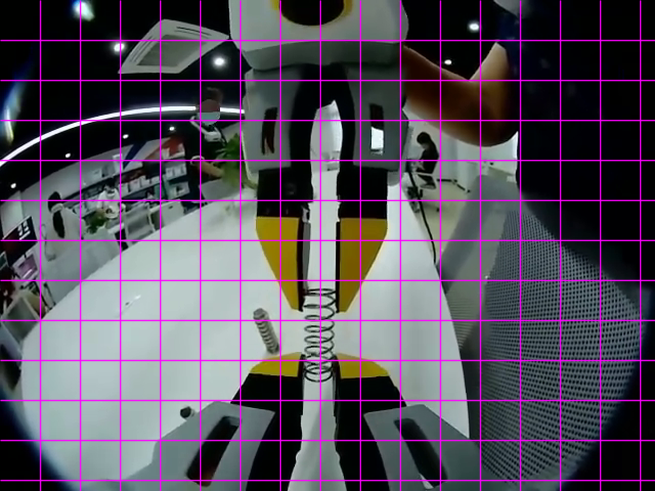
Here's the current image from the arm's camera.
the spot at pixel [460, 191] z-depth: 3980 mm
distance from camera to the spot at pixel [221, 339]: 238 mm
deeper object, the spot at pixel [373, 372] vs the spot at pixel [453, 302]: the spot at pixel [453, 302]
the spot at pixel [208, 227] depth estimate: 733 mm
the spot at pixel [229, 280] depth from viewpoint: 367 mm
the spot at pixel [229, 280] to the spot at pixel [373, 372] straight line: 346 mm
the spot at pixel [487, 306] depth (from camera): 204 mm
